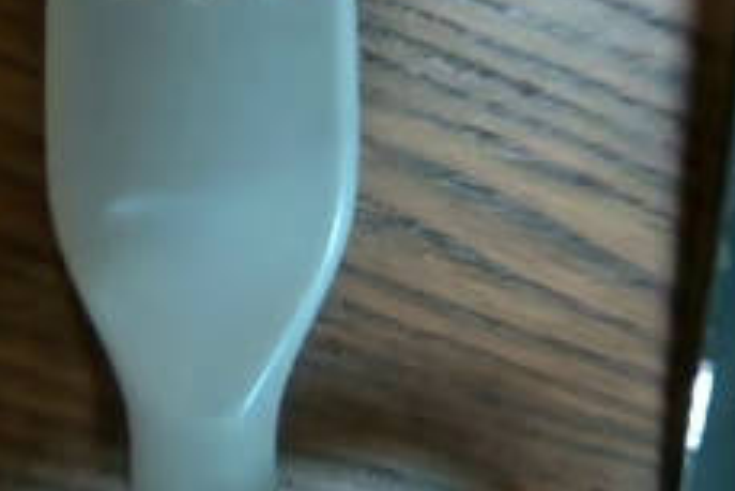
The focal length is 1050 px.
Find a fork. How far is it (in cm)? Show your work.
Position in the image: (197, 72)
Edge pixels: (52, 195), (354, 195)
Size in the image = 354 - 52 = 302 px
Actual size ≈ 2.6 cm
Distance = focal length * actual size / size in the image = 1050 * 2.6 / 302 = 9.0 cm
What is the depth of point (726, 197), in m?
0.092
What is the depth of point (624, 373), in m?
0.096
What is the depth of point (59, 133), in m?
0.089
